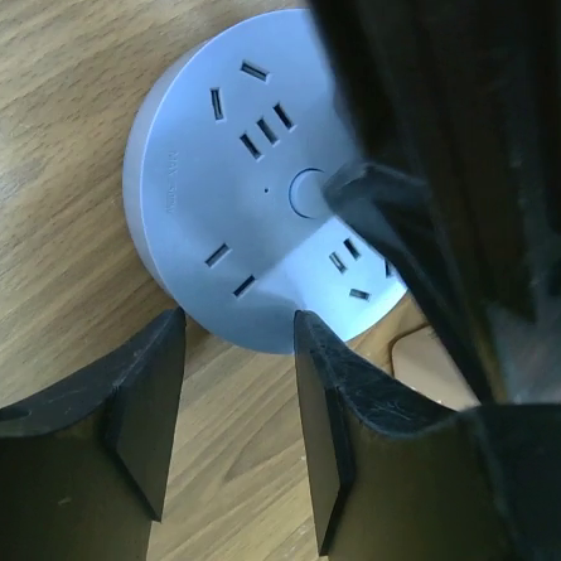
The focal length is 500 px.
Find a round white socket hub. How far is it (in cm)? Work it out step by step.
Position in the image: (238, 138)
Edges: (195, 48), (292, 331)
Apparent size = sqrt((292 - 195)**2 + (331 - 48)**2) = 299 px
True size ~ 8.3 cm
Depth = focal length * true size / apparent size = 500 * 8.3 / 299 = 13.9 cm
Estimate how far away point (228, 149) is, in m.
0.131
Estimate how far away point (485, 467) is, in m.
0.034
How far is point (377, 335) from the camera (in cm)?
20.3
